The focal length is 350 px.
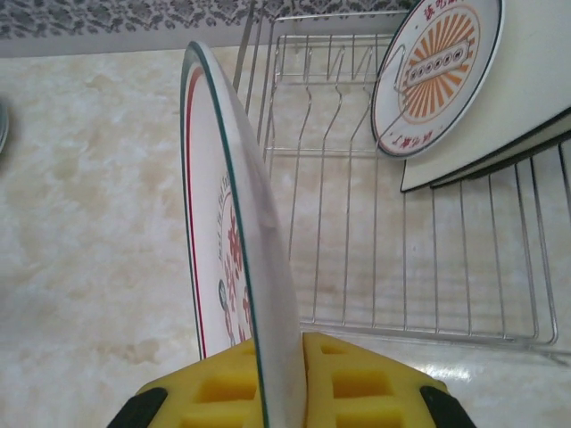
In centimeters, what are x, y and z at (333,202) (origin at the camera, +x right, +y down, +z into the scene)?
(5.6, -1.8, 41.4)

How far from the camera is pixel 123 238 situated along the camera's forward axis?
437 millimetres

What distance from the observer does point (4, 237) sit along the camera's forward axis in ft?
1.513

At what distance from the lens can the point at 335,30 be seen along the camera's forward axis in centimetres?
46.8

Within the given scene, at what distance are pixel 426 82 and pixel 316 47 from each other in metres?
0.192

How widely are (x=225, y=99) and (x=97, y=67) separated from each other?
0.578 metres

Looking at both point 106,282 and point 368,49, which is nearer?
point 106,282

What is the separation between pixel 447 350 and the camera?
0.349 meters

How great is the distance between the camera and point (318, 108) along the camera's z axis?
457 millimetres

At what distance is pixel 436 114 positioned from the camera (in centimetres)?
33.0

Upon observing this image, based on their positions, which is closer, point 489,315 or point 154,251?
point 489,315

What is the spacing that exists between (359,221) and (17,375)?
432 millimetres

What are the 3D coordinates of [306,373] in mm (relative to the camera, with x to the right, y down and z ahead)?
(4, 31, 69)

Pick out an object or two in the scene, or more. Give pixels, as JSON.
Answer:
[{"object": "round white plate", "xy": [236, 224]}]

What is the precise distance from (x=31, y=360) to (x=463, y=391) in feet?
1.550

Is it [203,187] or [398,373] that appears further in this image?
[203,187]

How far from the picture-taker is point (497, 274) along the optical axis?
36.4 cm

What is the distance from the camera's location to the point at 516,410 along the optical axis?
325 mm
